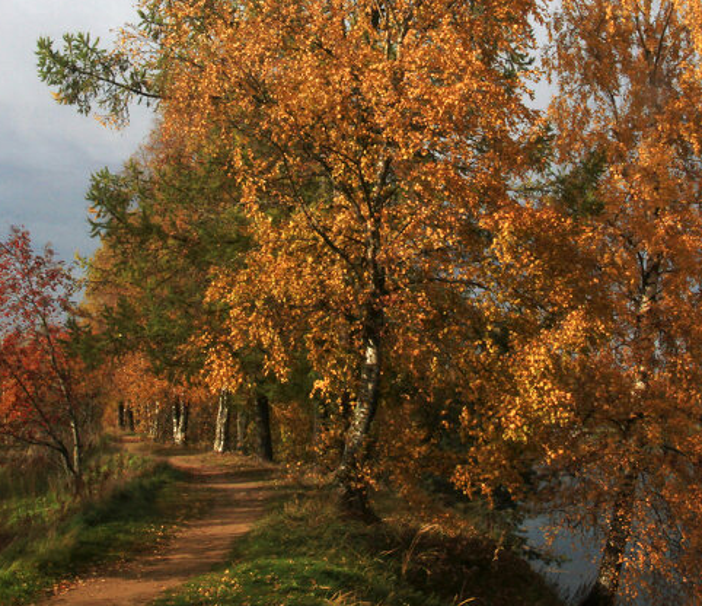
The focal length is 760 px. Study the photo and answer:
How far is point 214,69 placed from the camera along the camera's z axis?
34.9 feet

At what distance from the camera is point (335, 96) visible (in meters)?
10.1

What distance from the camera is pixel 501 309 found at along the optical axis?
10.6m

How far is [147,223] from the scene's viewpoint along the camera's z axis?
16.8m

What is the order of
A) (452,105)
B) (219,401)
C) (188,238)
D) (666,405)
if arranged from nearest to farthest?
1. (452,105)
2. (666,405)
3. (188,238)
4. (219,401)

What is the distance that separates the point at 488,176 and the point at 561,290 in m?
1.86

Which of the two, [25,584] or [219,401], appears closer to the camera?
[25,584]

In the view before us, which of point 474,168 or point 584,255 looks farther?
point 584,255

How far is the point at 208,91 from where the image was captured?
10846 millimetres

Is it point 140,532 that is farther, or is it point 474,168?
point 140,532

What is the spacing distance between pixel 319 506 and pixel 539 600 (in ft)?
14.1

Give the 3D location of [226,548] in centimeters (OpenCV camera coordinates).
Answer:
(-191, 376, 1194)

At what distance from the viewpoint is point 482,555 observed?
44.3 feet

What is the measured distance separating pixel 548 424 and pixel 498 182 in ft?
12.3

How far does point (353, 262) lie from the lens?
1115 centimetres

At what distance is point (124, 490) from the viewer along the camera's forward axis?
15098mm

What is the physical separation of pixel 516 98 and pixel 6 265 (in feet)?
35.7

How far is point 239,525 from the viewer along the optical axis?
13608 millimetres

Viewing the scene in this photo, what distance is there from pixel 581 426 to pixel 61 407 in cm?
1331

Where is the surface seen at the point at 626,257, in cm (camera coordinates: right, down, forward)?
(459, -78, 1256)

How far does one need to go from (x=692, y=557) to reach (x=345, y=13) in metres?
9.70

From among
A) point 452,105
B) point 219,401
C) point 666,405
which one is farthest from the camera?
point 219,401

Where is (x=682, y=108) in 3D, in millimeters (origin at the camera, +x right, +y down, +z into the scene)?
(5598, -3293, 12632)
